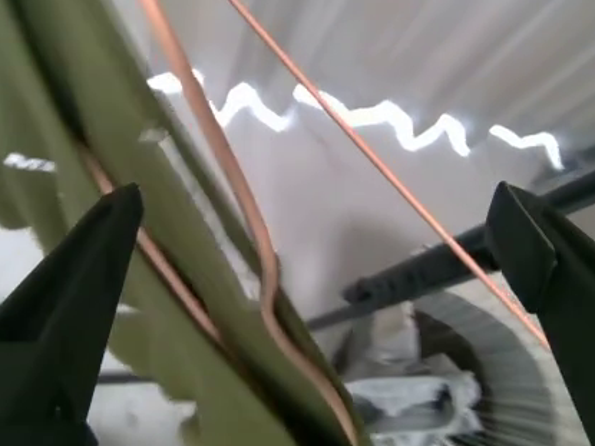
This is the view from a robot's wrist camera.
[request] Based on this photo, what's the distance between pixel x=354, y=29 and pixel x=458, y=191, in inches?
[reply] 24.2 in.
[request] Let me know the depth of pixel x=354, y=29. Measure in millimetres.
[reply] 1032 mm.
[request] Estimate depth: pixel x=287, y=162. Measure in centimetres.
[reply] 123.5 cm.
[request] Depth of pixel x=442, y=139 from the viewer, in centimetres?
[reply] 143.8 cm.
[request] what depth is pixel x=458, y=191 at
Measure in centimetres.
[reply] 140.5 cm.
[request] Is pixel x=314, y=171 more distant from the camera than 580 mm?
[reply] Yes.
